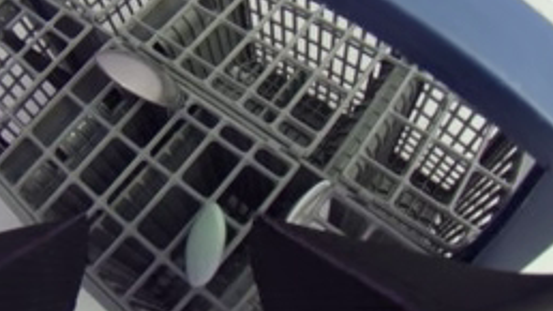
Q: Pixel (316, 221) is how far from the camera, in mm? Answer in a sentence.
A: From the lens, pixel (316, 221) is about 148 millimeters away.
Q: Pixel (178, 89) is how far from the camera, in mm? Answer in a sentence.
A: From the lens, pixel (178, 89) is about 157 millimeters away.
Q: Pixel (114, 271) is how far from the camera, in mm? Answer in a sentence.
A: From the lens, pixel (114, 271) is about 145 millimeters away.
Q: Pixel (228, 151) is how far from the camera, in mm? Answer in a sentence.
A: From the lens, pixel (228, 151) is about 156 millimeters away.
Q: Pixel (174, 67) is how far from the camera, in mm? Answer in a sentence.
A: From the lens, pixel (174, 67) is about 165 millimeters away.
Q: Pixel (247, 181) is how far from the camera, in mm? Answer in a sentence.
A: From the lens, pixel (247, 181) is about 156 millimeters away.
